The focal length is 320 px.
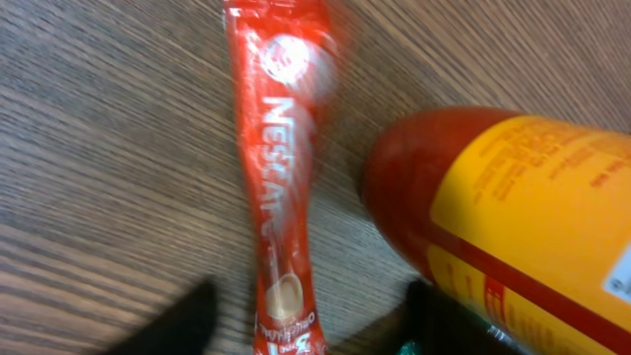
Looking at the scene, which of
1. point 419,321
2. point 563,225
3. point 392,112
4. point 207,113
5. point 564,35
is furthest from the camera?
point 564,35

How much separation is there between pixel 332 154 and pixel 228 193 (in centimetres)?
4.3

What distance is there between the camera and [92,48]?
9.3 cm

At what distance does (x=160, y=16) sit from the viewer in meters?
0.096

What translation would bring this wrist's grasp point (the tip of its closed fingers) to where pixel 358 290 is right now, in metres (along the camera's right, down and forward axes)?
(0.021, 0.020, 0.057)

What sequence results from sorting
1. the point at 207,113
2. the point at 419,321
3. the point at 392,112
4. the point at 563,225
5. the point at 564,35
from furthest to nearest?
the point at 564,35 > the point at 392,112 > the point at 207,113 > the point at 419,321 > the point at 563,225

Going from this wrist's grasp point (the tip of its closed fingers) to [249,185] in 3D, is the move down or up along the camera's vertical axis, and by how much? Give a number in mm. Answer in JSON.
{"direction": "up", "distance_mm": 31}

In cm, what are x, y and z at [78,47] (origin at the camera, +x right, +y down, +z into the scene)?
(-6.9, -3.8, 9.2)

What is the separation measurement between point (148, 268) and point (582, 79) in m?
0.223

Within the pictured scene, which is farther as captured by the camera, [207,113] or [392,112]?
[392,112]

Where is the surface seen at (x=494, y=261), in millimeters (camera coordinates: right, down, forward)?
(41, 19, 73)

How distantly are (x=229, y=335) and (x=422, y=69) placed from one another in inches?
5.45

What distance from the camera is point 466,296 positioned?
3.31 inches

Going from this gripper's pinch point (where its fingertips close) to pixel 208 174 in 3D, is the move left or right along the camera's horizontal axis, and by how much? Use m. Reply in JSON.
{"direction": "left", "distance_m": 0.038}

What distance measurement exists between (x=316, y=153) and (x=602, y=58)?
0.164m

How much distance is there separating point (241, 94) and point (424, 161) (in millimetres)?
58

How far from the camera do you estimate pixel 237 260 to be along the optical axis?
0.127 meters

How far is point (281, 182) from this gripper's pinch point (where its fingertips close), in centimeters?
3.5

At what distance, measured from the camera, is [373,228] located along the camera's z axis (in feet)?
0.476

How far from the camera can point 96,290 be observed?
113mm

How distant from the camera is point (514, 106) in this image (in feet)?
0.505

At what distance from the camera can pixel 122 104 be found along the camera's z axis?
0.100m

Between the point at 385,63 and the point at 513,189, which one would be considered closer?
the point at 513,189

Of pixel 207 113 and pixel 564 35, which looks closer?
pixel 207 113

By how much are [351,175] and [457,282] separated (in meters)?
0.061

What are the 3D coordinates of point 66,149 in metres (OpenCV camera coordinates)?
(-0.077, -0.009, 0.098)

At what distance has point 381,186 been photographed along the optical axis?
111mm
